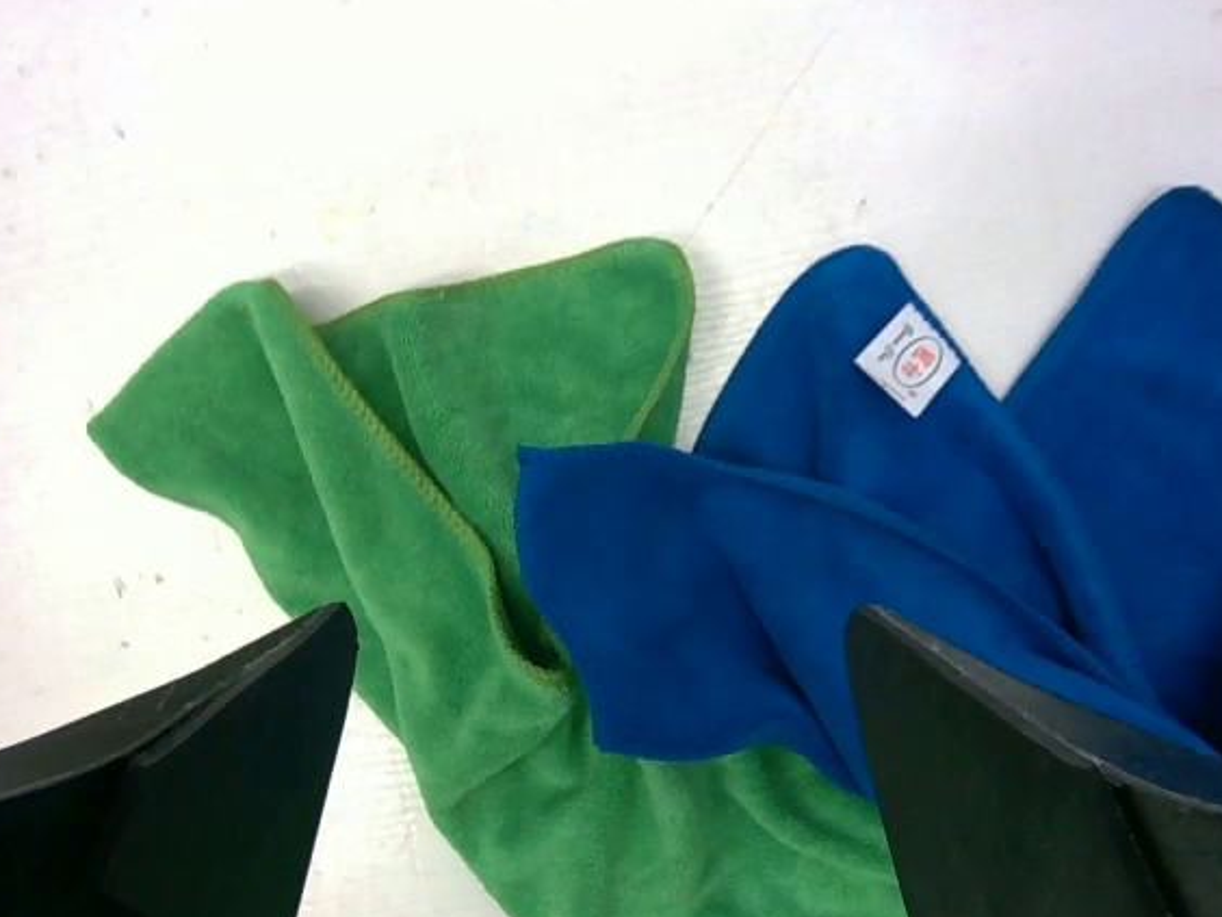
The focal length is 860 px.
Operator: Tell me the distance between the green towel at (711, 896) and the blue cloth at (1077, 532). (in centimeters)
Robot: 16 centimetres
Operator: What's the range from the camera to the small white label at (908, 358) in centimeters?
Robot: 26 centimetres
Operator: Can the hand, opened 1.4 centimetres, get around the small white label at (908, 358)?
Robot: No
